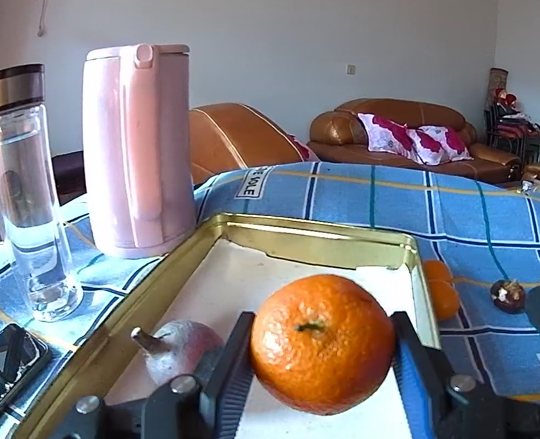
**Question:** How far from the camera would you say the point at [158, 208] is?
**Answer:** It's 29.7cm away.

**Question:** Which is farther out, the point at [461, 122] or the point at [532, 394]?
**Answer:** The point at [461, 122] is more distant.

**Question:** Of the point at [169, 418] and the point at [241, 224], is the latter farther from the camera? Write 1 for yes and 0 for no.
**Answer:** 1

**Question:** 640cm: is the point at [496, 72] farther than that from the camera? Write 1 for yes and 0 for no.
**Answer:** 0

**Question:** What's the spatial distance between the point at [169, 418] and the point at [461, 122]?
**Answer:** They're about 382.6cm apart.

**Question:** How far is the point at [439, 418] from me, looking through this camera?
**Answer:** Approximately 5.9cm.

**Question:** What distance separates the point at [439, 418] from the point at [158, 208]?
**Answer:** Looks like 28.2cm.

